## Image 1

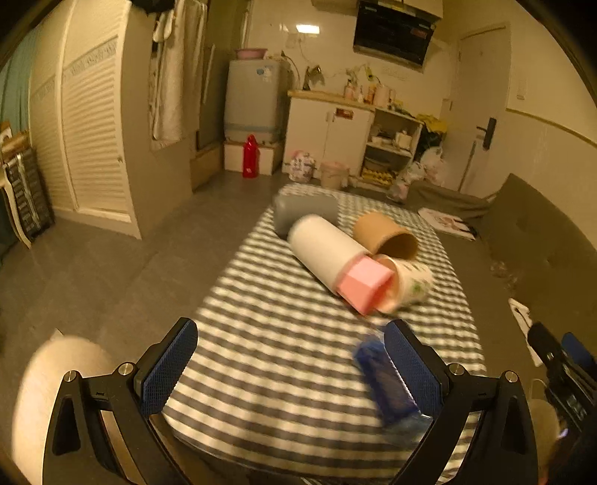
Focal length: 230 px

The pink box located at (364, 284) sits 24.4 centimetres from the camera.
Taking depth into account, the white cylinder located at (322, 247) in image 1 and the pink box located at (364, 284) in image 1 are 7.2 centimetres apart.
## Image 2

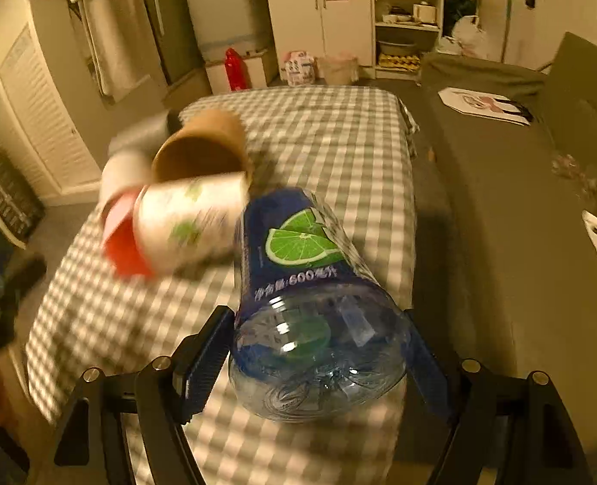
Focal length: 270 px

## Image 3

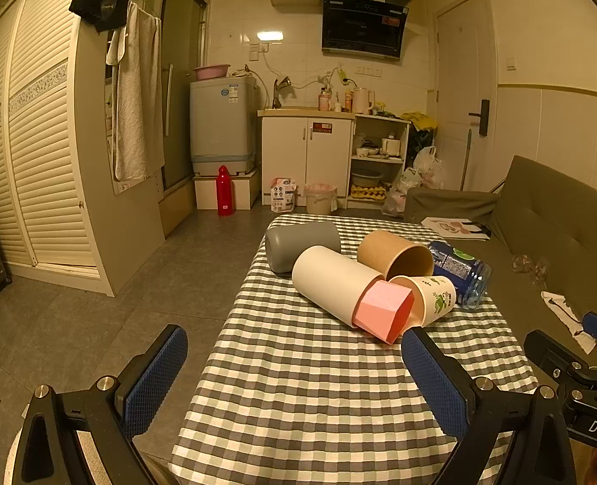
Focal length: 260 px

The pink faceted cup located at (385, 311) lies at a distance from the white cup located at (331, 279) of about 7.2 centimetres.
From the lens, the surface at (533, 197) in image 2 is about 43.7 centimetres away.
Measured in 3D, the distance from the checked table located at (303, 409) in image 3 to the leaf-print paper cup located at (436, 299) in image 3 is 18.7 centimetres.
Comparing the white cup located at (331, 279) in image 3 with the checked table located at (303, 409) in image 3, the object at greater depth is the white cup.
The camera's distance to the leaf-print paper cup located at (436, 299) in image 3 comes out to 26.6 centimetres.
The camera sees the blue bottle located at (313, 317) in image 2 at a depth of 8.9 centimetres.
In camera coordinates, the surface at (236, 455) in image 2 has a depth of 12.1 centimetres.
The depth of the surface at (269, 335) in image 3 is 28.3 centimetres.
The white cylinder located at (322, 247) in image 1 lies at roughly 28.5 centimetres from the camera.
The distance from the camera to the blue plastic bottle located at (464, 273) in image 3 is 31.3 centimetres.
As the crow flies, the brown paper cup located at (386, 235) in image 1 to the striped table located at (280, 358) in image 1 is 20.3 centimetres.
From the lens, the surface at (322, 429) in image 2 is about 12.6 centimetres away.
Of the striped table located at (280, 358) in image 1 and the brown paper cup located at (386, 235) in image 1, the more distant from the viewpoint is the brown paper cup.
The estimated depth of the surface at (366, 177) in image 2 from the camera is 24.5 centimetres.
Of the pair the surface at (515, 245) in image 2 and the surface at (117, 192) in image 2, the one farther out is the surface at (515, 245) in image 2.
